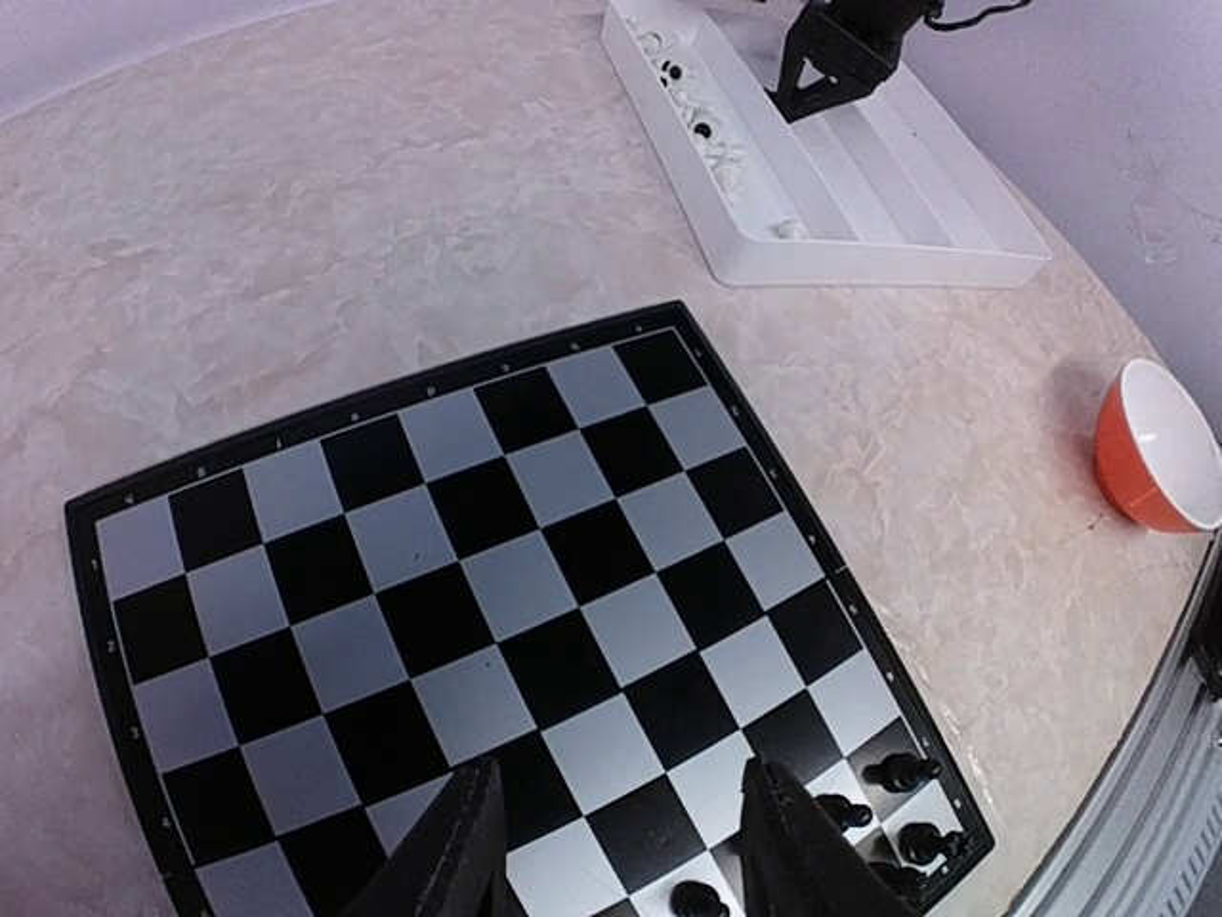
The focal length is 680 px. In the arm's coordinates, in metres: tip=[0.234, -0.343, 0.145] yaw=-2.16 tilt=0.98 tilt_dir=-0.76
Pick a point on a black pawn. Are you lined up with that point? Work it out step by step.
Black pawn: at (860, 816)
Where the gripper would land, going straight down: (532, 796)
Gap right in the picture ≈ 0.109 m
Gap up in the picture ≈ -0.014 m
Picture right, in the arm's axes = (cos(yaw), sin(yaw)) = (cos(-2.16), sin(-2.16)) = (-0.556, -0.831)
Picture up, in the arm's axes = (-sin(yaw), cos(yaw)) = (0.831, -0.556)
Move = gap right × picture right + gap up × picture up = 0.109 × (-0.556, -0.831) + (-0.014) × (0.831, -0.556) = (-0.072, -0.083) m
New position = tip + move = (0.234, -0.343) + (-0.072, -0.083) = (0.162, -0.426) m
Length of the move = √((-0.072)² + (-0.083)²) = 0.110 m
Lined up (within 0.02 m)? 0.110 ≥ 0.02, so no
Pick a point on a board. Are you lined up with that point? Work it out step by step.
Board: at (545, 554)
Where the gripper would land, going straight down: (532, 796)
Gap right in the picture ≈ 0.003 m
Gap up in the picture ≈ 0.084 m
Picture right, in the arm's axes = (cos(yaw), sin(yaw)) = (cos(-2.16), sin(-2.16)) = (-0.556, -0.831)
Picture up, in the arm's axes = (-sin(yaw), cos(yaw)) = (0.831, -0.556)
Move = gap right × picture right + gap up × picture up = 0.003 × (-0.556, -0.831) + 0.084 × (0.831, -0.556) = (0.068, -0.049) m
New position = tip + move = (0.234, -0.343) + (0.068, -0.049) = (0.302, -0.392) m
Length of the move = √(0.068² + (-0.049)²) = 0.084 m
Lined up (within 0.02 m)? 0.084 ≥ 0.02, so no
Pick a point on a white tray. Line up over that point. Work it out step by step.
White tray: at (892, 191)
Where the gripper would land, going straight down: (532, 796)
Gap right in the picture ≈ 0.226 m
Gap up in the picture ≈ 0.348 m
Picture right, in the arm's axes = (cos(yaw), sin(yaw)) = (cos(-2.16), sin(-2.16)) = (-0.556, -0.831)
Picture up, in the arm's axes = (-sin(yaw), cos(yaw)) = (0.831, -0.556)
Move = gap right × picture right + gap up × picture up = 0.226 × (-0.556, -0.831) + 0.348 × (0.831, -0.556) = (0.164, -0.381) m
New position = tip + move = (0.234, -0.343) + (0.164, -0.381) = (0.398, -0.724) m
Length of the move = √(0.164² + (-0.381)²) = 0.415 m
Lined up before the move (within 0.02 m)? 0.415 ≥ 0.02, so no
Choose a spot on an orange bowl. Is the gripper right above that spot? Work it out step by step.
Orange bowl: at (1148, 430)
Where the gripper would land, going straight down: (532, 796)
Gap right in the picture ≈ 0.387 m
Gap up in the picture ≈ 0.175 m
Picture right, in the arm's axes = (cos(yaw), sin(yaw)) = (cos(-2.16), sin(-2.16)) = (-0.556, -0.831)
Picture up, in the arm's axes = (-sin(yaw), cos(yaw)) = (0.831, -0.556)
Move = gap right × picture right + gap up × picture up = 0.387 × (-0.556, -0.831) + 0.175 × (0.831, -0.556) = (-0.070, -0.419) m
New position = tip + move = (0.234, -0.343) + (-0.070, -0.419) = (0.164, -0.762) m
Length of the move = √((-0.070)² + (-0.419)²) = 0.425 m
Lined up (within 0.02 m)? 0.425 ≥ 0.02, so no
